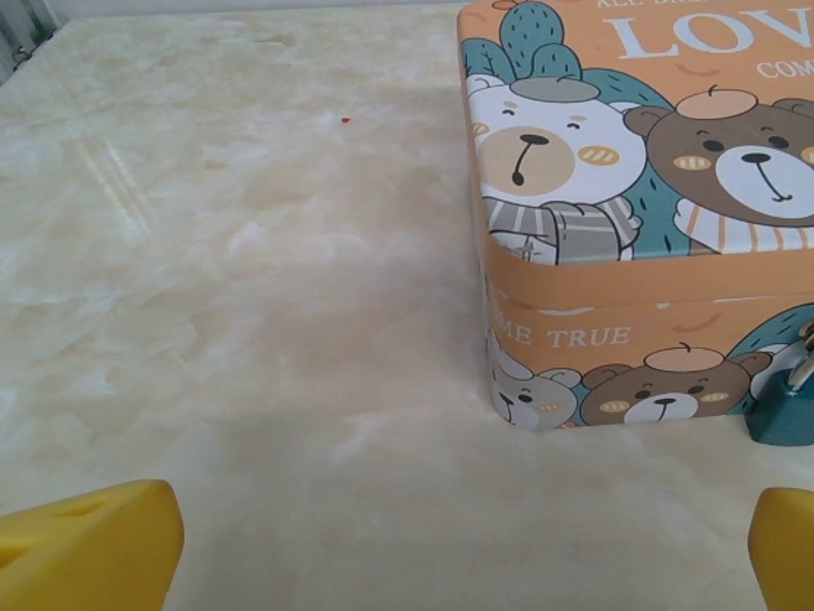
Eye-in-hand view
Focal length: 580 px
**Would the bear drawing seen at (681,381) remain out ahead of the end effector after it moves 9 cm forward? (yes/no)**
no

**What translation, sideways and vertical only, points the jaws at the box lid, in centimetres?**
6.7 cm to the right; 5.1 cm up

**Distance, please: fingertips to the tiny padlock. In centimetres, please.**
10.5 cm

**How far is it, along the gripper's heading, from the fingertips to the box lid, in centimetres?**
8.0 cm

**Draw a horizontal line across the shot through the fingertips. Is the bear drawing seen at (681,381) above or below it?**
above

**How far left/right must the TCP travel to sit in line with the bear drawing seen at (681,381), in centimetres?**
5.8 cm to the right

